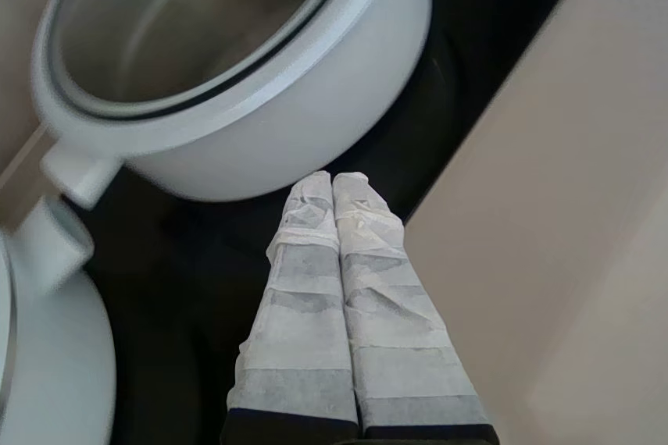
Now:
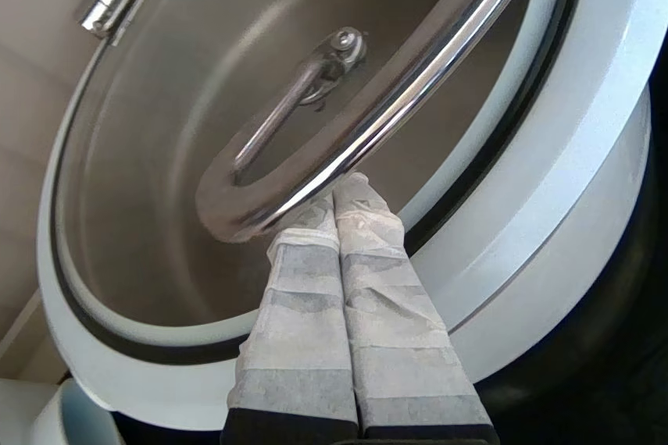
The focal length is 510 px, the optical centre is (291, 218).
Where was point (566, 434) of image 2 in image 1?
[390, 181]
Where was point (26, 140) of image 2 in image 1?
out of view
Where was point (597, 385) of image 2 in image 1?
[407, 152]
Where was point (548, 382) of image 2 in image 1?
[380, 156]
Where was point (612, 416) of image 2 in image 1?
[415, 165]
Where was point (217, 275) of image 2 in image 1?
hidden
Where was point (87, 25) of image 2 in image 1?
out of view
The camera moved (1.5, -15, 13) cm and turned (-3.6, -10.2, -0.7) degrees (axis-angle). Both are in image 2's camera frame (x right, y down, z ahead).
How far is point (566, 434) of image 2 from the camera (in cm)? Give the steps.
Same point in image 1: (390, 181)
Lens distortion: small
Corrected for the turn = (390, 181) rotated by (3.6, 10.2, 0.7) degrees = (490, 148)
Disparity in y = 148 - 434 = -286 px
Pixels from centre = 148 - 218 = -70 px
Depth = (focal length * move down - pixels from centre * move ahead) / disparity = (510 * (-15) - (-70) * 13) / (-286) = (-7650 - (-910)) / (-286) = -6740 / (-286) = 23.6 cm
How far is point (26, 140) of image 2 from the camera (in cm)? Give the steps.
Same point in image 1: out of view, so can't triangulate
Estimated depth: about 44.6 cm
